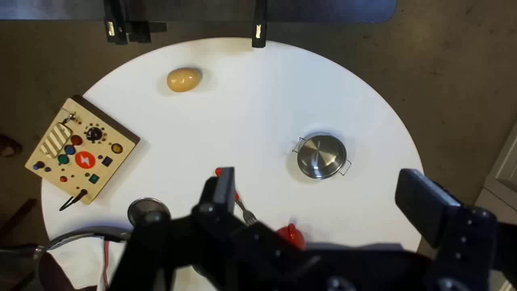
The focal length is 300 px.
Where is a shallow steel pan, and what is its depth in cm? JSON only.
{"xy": [322, 156], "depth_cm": 61.3}
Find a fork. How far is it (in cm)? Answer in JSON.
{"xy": [247, 214], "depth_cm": 69.1}
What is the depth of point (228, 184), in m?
0.14
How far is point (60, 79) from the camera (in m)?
1.39
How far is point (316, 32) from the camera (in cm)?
125.1
